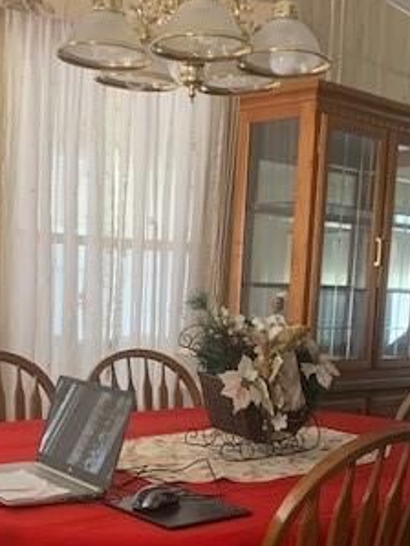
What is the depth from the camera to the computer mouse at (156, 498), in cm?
177.0
